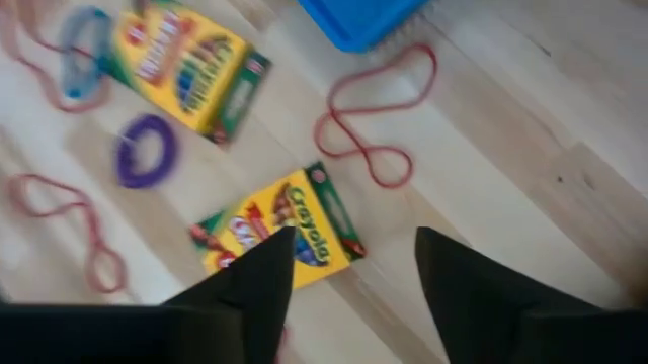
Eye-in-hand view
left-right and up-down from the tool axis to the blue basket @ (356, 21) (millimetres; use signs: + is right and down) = (6, -74)
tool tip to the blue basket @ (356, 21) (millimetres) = 113
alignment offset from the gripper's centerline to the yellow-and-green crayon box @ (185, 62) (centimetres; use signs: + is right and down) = (-10.7, -5.5)
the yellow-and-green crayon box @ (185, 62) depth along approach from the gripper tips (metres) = 0.148
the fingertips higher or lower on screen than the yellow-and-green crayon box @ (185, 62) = lower
